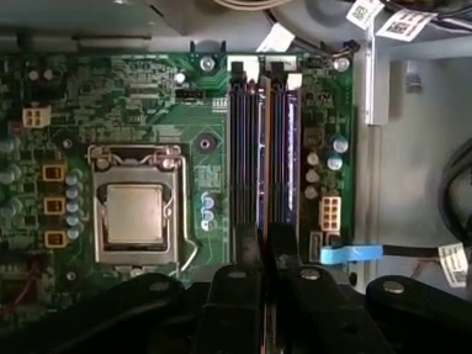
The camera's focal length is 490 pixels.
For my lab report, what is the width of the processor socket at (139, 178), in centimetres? About 5 cm, judging by the image.
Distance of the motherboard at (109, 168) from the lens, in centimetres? I'd say 26 cm.
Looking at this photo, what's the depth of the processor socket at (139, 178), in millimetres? It's roughly 263 mm from the lens.
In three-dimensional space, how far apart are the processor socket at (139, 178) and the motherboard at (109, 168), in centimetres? approx 2 cm
